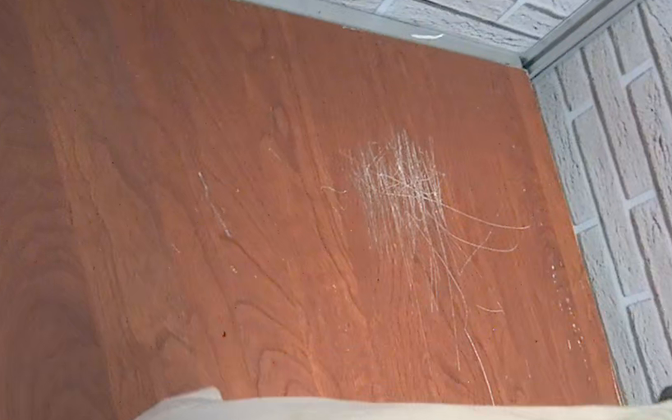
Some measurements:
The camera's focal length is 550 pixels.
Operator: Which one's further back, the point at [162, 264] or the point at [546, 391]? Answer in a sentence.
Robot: Checking the point at [162, 264] against the point at [546, 391], the farther from the camera turns out to be the point at [546, 391].
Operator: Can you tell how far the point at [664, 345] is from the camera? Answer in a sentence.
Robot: The image puts the point at [664, 345] at a depth of 649 mm.
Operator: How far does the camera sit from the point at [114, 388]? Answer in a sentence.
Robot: The point at [114, 388] sits 389 mm from the camera.
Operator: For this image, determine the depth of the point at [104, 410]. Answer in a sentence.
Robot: The z-distance from the camera to the point at [104, 410] is 382 mm.
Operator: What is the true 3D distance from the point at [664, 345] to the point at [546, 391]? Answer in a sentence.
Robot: Measured point to point, the point at [664, 345] and the point at [546, 391] are 206 mm apart.
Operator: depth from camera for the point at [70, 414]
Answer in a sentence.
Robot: The range from the camera to the point at [70, 414] is 372 mm.
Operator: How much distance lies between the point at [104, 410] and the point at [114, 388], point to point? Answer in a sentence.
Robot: The straight-line distance between the point at [104, 410] and the point at [114, 388] is 14 mm.
